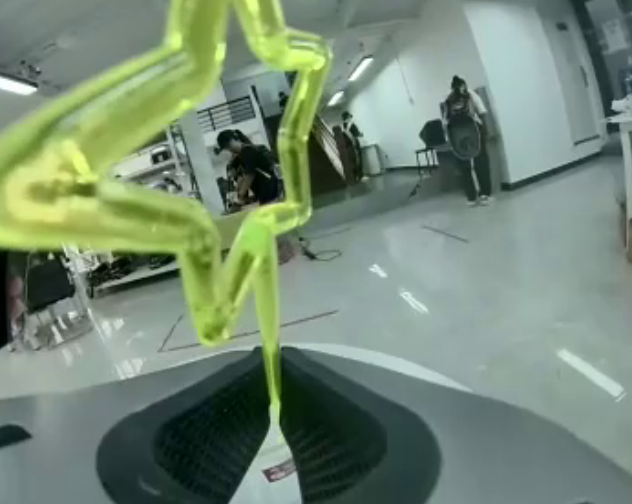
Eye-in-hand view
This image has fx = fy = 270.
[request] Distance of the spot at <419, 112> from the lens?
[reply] Approximately 170.3 inches.
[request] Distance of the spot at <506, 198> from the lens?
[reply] Approximately 117.2 inches.
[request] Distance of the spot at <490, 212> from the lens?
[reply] Approximately 106.5 inches.
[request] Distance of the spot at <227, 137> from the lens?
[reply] Approximately 103.1 inches.
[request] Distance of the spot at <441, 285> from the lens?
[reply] Approximately 70.3 inches.
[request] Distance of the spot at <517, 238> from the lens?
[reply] Approximately 79.6 inches.
